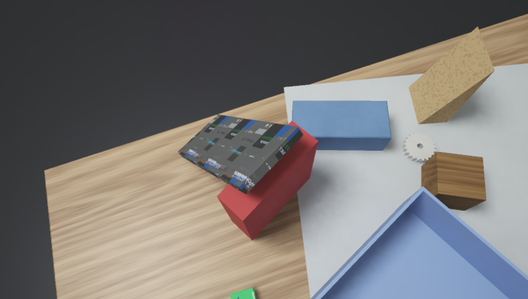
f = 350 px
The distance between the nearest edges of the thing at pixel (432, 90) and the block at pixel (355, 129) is 45 mm.
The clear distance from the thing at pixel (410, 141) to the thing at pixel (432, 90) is 15 mm.
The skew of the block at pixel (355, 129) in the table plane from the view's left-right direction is 2 degrees.
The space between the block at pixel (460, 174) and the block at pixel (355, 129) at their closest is 46 mm.
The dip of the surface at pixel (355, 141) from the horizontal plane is 90 degrees.
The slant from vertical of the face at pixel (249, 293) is 89 degrees.
